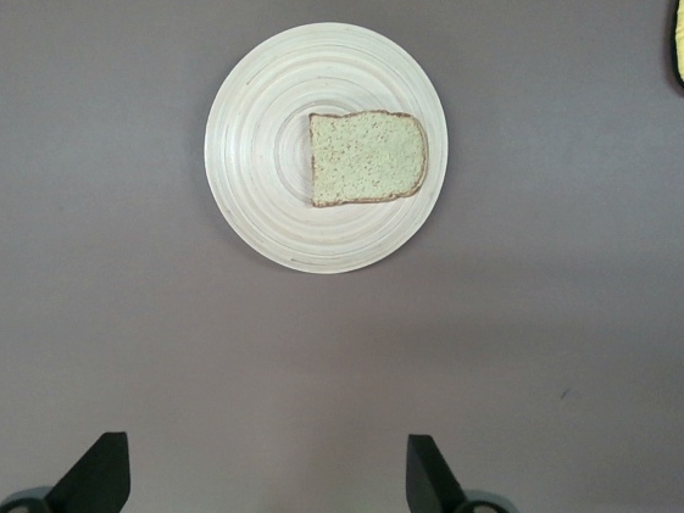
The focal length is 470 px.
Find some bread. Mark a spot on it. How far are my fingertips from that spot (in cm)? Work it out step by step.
Where the fingertips would meet: pixel (268, 462), depth ≈ 16.4 cm
Bread: pixel (371, 151), depth ≈ 58.9 cm
Ahead = object depth − fingertip depth = 58.9 − 16.4 = 42.5 cm
Right of the fingertips ≈ 10.2 cm
Down from the fingertips ≈ -22.8 cm
Total distance = √(ahead² + right² + down²) = √(42.5² + 10.2² + (-22.8)²) = 49.3 cm
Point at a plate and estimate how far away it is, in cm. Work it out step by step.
Position in the image: (338, 68)
Edges: (326, 23), (326, 273)
Apparent span = 273 − 23 = 250 px
Physical span ≈ 30.5 cm
Depth = focal length × physical span / apparent span = 470 × 30.5 / 250 = 57.3 cm
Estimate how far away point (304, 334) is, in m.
0.674
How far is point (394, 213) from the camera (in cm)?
60.1
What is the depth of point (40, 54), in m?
0.617
